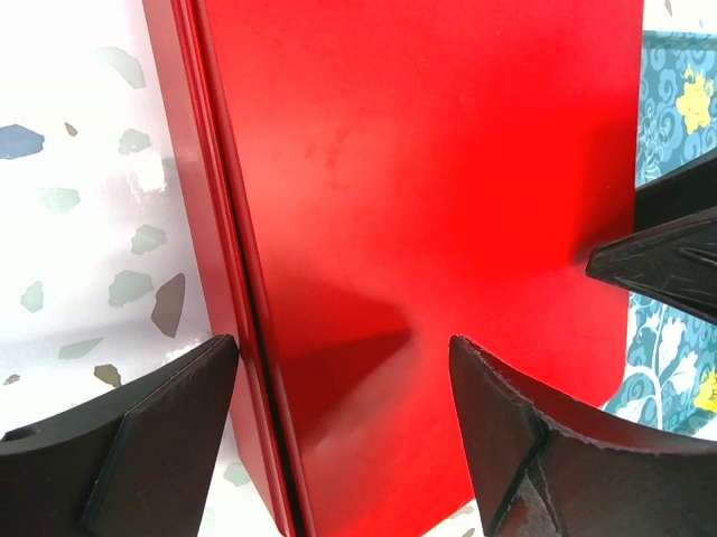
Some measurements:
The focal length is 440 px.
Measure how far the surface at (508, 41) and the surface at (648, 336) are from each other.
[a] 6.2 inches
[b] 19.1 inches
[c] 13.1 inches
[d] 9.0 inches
c
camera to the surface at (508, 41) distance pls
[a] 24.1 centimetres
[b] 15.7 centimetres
b
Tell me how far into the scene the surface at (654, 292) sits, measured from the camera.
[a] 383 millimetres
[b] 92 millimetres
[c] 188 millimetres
c
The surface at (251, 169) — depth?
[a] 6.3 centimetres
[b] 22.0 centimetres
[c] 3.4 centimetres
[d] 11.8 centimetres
d
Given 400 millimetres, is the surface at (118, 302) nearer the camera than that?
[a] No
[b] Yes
b
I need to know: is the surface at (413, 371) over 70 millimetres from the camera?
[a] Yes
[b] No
a
